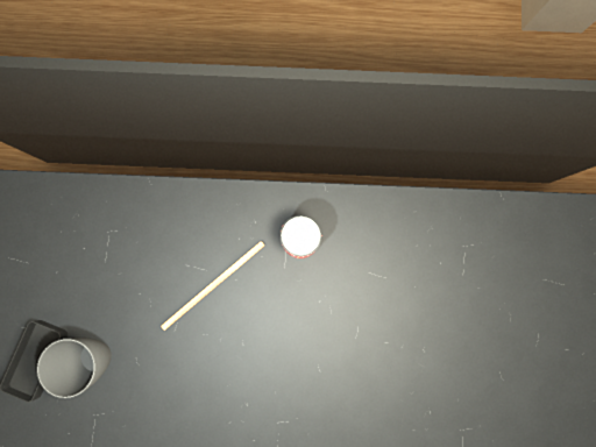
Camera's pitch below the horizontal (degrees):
84
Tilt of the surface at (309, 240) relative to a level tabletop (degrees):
0
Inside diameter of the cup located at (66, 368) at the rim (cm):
9.3
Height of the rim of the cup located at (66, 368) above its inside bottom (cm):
13.3
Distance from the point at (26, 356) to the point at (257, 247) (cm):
49.6
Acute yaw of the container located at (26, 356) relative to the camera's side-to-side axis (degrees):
68
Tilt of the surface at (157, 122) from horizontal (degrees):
90
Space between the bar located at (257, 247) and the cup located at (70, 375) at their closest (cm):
10.5
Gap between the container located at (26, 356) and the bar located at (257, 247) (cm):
18.6
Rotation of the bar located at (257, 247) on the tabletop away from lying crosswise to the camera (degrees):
40
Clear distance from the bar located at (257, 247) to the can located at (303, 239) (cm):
3.5
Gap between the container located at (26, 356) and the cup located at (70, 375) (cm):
3.0
